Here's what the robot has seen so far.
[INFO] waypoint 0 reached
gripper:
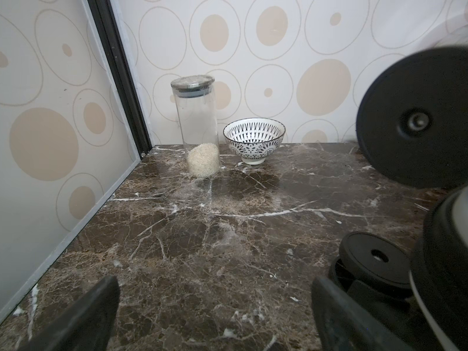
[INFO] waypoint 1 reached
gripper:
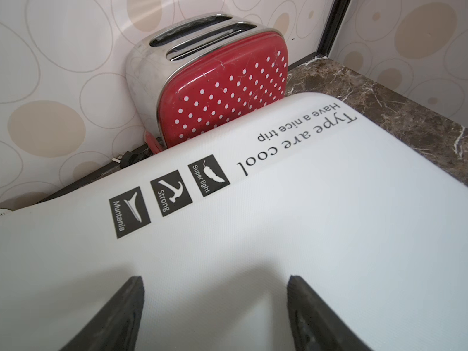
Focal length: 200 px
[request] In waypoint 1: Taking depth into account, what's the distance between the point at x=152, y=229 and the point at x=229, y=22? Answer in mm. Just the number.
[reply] 330
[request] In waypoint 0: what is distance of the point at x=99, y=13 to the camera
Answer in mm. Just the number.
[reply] 356
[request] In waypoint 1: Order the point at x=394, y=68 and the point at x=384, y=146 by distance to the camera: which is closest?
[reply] point at x=384, y=146
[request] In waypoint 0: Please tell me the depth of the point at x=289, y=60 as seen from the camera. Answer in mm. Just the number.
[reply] 413
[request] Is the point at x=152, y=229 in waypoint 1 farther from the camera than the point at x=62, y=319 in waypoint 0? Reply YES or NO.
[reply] YES
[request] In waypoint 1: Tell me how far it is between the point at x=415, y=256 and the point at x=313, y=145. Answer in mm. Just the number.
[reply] 84
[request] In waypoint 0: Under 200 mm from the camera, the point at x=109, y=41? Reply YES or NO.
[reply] NO
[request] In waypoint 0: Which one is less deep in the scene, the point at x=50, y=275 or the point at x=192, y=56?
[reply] point at x=50, y=275
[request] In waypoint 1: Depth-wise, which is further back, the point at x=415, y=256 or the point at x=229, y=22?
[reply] point at x=229, y=22
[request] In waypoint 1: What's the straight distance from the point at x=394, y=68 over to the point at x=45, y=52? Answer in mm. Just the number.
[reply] 783
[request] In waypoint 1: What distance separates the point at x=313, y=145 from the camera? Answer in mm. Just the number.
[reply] 159
